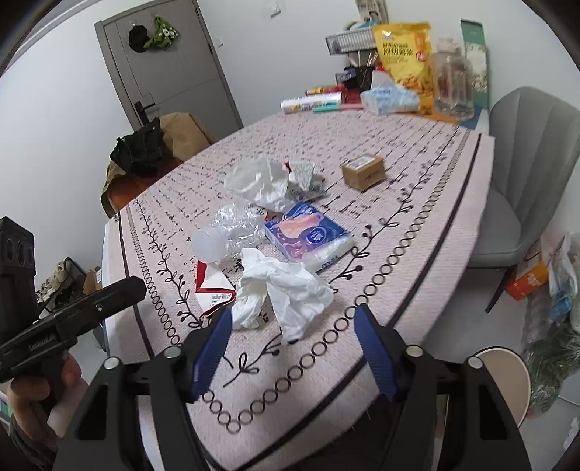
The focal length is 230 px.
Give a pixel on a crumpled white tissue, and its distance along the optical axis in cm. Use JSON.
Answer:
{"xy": [283, 290], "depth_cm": 13.9}

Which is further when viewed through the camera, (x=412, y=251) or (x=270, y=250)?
(x=270, y=250)

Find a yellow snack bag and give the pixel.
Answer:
(403, 58)

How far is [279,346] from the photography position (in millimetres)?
147

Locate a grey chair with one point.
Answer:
[528, 173]

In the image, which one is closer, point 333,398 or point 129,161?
point 333,398

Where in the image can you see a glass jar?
[452,84]

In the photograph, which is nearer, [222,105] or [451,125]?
[451,125]

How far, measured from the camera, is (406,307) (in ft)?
0.472

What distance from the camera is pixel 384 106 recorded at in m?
0.454

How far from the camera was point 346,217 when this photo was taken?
0.229 m

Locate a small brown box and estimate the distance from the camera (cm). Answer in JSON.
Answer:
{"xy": [364, 171], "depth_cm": 24.0}

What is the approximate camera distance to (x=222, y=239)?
0.191 metres

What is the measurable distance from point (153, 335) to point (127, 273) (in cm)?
14.4

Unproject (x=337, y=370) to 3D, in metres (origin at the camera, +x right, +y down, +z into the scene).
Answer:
(0.031, 0.087, 0.125)

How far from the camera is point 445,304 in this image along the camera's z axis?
14.3 cm

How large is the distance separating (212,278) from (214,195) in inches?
7.44

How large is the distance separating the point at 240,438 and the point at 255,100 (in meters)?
1.893

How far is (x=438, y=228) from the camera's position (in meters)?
0.185

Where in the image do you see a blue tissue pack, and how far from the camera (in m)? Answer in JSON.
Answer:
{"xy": [309, 241], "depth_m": 0.187}

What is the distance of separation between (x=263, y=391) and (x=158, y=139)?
952 millimetres

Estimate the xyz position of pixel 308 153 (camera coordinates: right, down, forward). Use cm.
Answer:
(3.1, -14.1, 37.3)

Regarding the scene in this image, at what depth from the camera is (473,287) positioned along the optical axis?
769 mm
